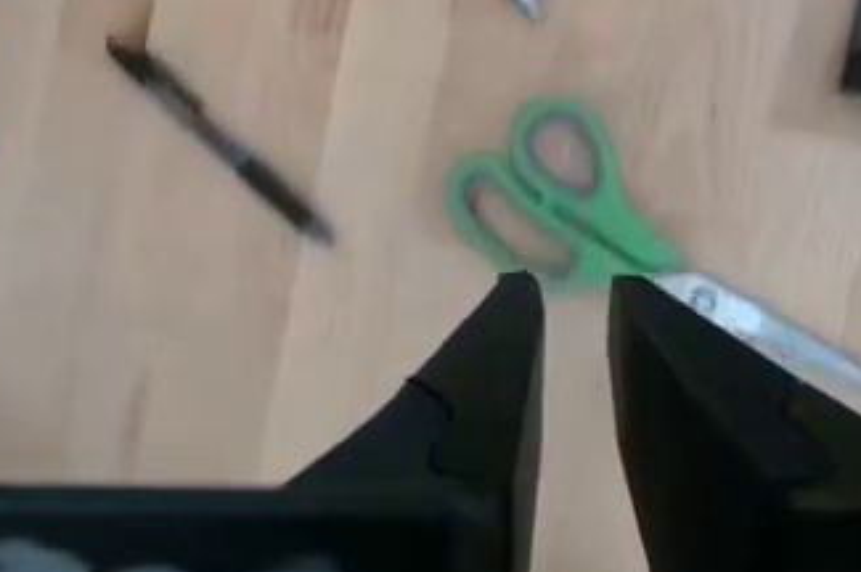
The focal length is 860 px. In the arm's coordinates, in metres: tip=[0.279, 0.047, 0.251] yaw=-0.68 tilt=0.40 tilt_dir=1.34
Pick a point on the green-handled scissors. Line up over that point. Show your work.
Green-handled scissors: pixel (565, 205)
Where the gripper would land: (625, 204)
Offset right in the image ≈ -0.025 m
Offset up in the image ≈ -0.001 m
Image right, in the arm's axes = (cos(yaw), sin(yaw)) = (cos(-0.68), sin(-0.68)) = (0.778, -0.629)
Image up, in the arm's axes = (-sin(yaw), cos(yaw)) = (0.629, 0.778)
Move = offset right * image right + offset up * image up = -0.025 * (0.778, -0.629) + (-0.001) * (0.629, 0.778) = (-0.020, 0.015) m
New position = tip + move = (0.279, 0.047) + (-0.020, 0.015) = (0.259, 0.062) m
Distance to move = sqrt((-0.020)^2 + 0.015^2) = 0.025 m
Lined up to begin with (within 0.02 m)? 0.025 >= 0.02, so no
